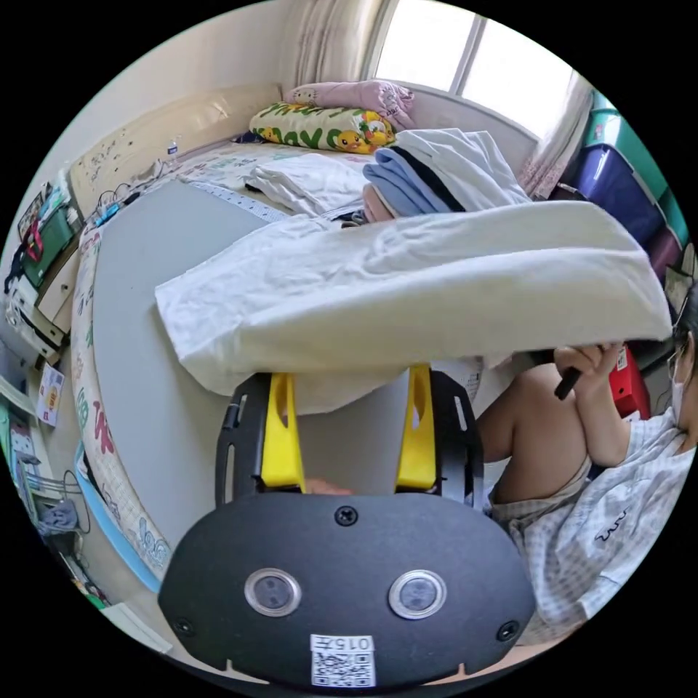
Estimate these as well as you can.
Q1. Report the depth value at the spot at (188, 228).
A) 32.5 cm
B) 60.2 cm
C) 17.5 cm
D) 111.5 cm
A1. A

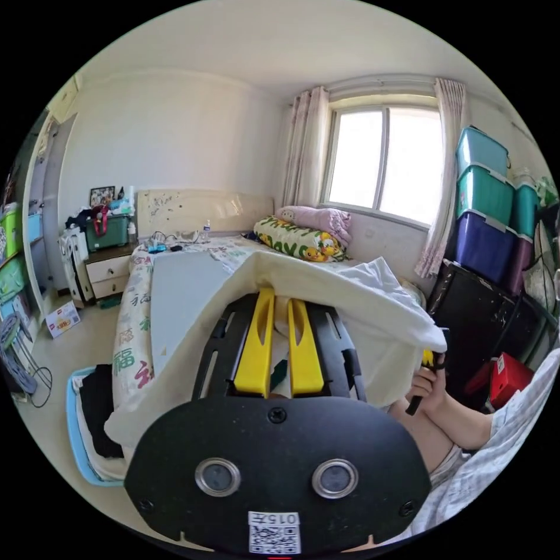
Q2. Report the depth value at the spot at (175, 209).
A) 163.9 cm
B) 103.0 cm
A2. A

